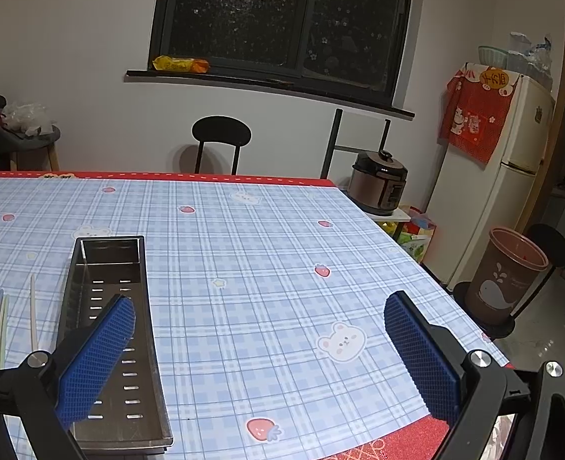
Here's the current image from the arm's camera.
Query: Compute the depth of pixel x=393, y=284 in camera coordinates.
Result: 47.1 centimeters
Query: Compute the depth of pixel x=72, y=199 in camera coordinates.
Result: 49.4 centimeters
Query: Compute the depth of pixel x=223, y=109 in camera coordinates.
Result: 132.3 centimeters
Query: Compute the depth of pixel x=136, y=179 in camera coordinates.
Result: 62.5 centimeters
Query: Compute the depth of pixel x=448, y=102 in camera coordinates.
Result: 166.7 centimeters
